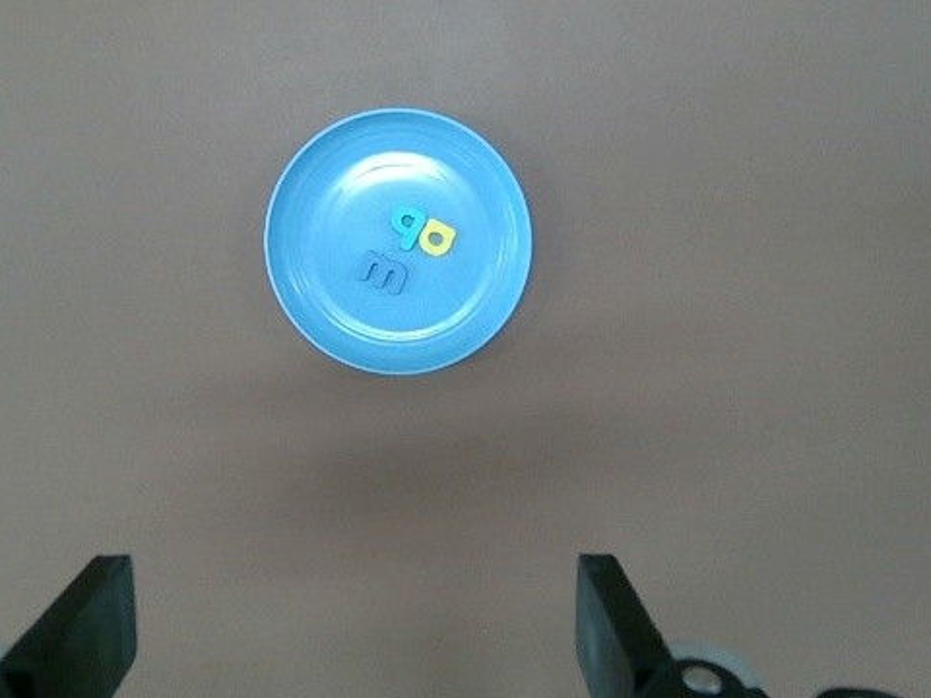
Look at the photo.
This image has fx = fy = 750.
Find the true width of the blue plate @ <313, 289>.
It's about 19.8 centimeters across.
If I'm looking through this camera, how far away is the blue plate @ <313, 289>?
It's 57.6 centimeters away.
